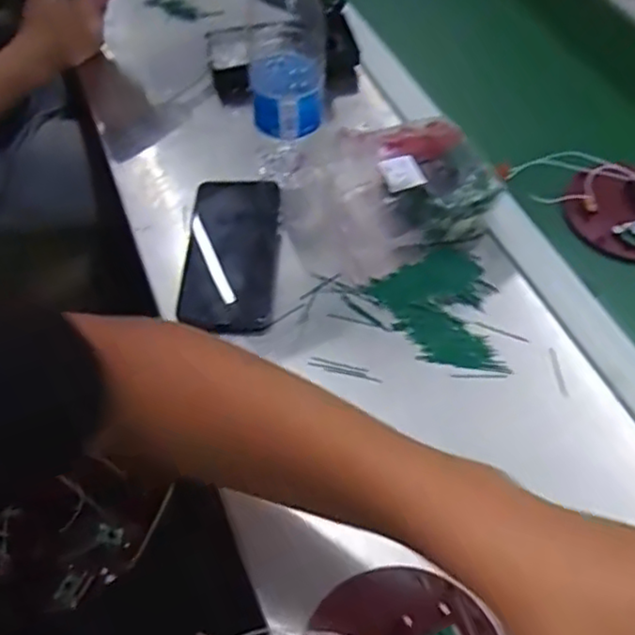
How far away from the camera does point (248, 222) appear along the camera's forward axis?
604 mm

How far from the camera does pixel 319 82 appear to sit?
56.3 centimetres

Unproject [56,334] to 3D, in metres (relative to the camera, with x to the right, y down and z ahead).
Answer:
(-0.146, 0.010, 0.378)

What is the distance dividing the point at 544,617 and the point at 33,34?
2.438ft

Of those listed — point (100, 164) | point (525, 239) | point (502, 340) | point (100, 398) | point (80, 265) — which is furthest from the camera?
point (80, 265)

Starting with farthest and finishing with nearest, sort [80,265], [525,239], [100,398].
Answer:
[80,265] → [525,239] → [100,398]

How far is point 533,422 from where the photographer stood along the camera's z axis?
49.2 cm

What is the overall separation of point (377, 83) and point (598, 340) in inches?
15.90

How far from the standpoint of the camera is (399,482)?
0.998 feet

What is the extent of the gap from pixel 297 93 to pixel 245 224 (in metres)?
0.120

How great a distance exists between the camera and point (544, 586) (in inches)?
10.09

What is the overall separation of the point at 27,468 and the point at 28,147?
2.268 feet

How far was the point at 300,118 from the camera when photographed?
1.898 feet

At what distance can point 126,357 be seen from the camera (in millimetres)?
376

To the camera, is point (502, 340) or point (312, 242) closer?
point (502, 340)

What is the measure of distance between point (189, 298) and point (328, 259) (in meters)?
0.196

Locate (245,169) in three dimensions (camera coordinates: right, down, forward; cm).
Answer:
(-6.9, -14.3, 65.2)

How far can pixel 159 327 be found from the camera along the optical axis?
0.390m

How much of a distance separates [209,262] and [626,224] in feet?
1.205

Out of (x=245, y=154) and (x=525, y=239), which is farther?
(x=245, y=154)

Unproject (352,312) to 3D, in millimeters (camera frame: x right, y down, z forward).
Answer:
(29, -4, 561)

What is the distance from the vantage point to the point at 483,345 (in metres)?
0.536
